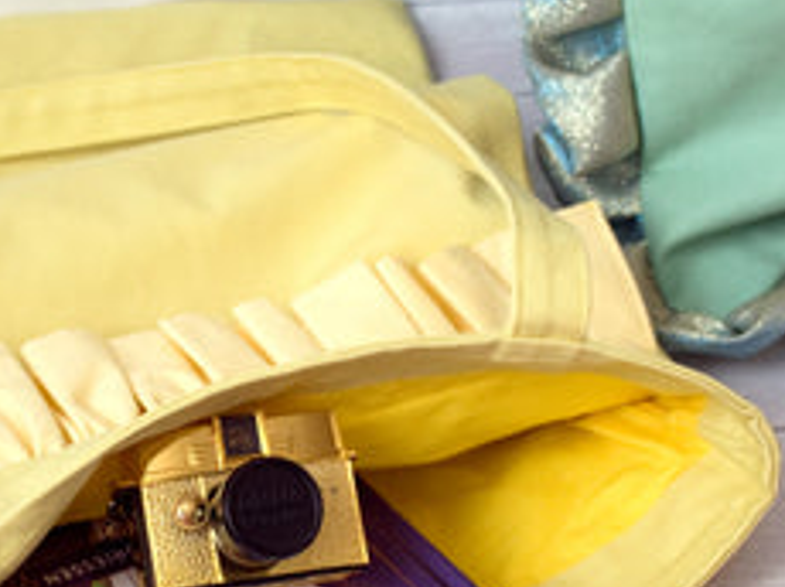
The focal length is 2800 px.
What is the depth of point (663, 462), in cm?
89.0
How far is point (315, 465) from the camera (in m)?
0.831
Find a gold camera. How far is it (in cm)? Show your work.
Pixel: (247, 503)
Edge pixels: (131, 520), (353, 489)
Span in the image = sqrt((353 - 131)^2 + (520 - 489)^2) = 224 px
True span: about 6.5 cm
Distance = focal length * true span / span in the image = 2800 * 6.5 / 224 = 81.2 cm
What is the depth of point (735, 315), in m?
0.982
